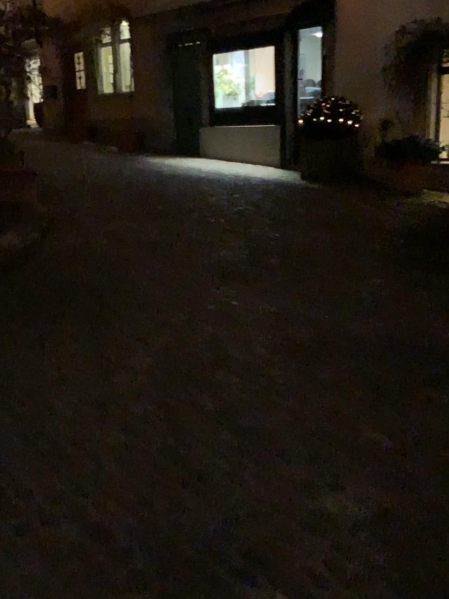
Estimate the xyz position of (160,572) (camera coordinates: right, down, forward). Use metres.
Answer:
(-0.18, 0.78, 2.10)

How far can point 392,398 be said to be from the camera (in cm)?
335

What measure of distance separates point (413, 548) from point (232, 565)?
565mm

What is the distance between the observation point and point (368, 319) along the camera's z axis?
4476 millimetres

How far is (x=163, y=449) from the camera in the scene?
2832 mm

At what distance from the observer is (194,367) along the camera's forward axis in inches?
145

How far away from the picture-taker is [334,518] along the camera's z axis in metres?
2.40

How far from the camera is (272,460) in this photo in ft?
9.09

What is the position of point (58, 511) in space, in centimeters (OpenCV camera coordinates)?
(-55, 70, 240)

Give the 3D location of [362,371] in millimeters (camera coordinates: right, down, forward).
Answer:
(686, 359, 3673)

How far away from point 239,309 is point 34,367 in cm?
147

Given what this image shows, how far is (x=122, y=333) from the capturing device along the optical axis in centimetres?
418

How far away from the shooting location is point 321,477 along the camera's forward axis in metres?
2.65

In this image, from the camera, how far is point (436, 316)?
4581 millimetres
